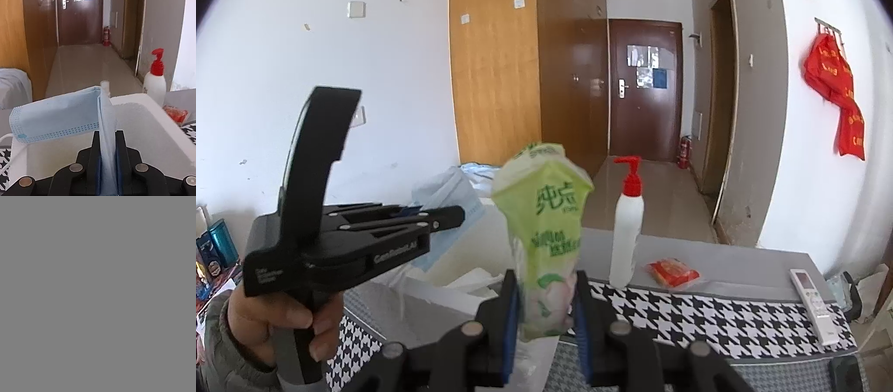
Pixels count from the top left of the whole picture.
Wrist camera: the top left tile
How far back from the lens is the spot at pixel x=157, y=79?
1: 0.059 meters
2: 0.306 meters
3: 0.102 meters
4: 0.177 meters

2

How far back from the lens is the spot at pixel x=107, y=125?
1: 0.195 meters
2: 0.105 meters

2

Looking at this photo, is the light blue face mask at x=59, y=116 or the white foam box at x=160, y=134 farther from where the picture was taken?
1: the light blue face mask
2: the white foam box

2

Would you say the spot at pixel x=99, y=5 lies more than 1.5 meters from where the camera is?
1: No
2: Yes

2

